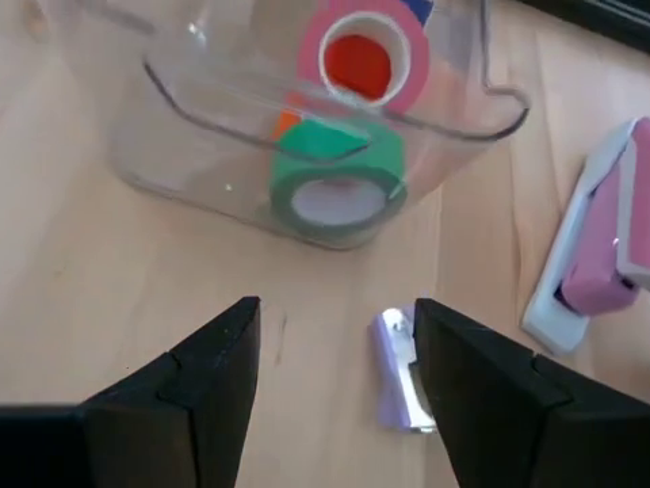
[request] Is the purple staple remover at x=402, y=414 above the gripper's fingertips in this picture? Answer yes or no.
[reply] No
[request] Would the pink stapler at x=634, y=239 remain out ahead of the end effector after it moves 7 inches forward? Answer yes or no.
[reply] No
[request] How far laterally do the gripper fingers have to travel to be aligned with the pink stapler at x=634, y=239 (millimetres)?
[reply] right: 137
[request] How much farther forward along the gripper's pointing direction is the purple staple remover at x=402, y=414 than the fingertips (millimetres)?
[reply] 53
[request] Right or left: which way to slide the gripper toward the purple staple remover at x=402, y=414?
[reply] right
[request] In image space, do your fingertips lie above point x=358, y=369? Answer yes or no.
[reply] Yes
